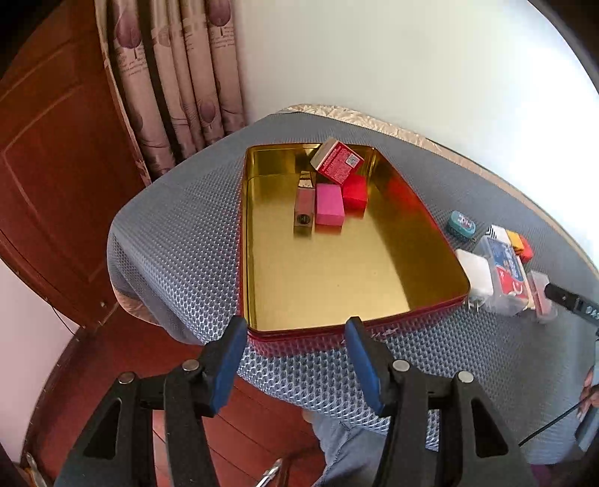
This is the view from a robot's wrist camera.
1. Quick one: depth of the gold tin @ (337, 281)?
20.5 centimetres.
2. distance camera the red-and-tan carton @ (337, 160)
24.3 centimetres.
3. Tell me how far into the scene the worktop @ (179, 225) sits, measured from the camera.
24.8 centimetres.
4. What's the depth of the point at (274, 201) in this frame?
26.2 centimetres.
5. How far is the point at (213, 338) from where the picture was taken?
18.2 centimetres.
6. Verify: the point at (165, 205) has smaller depth from the camera than the point at (341, 315). Yes or no?
No.
7. Quick one: depth of the point at (185, 310)?
19.7 centimetres.
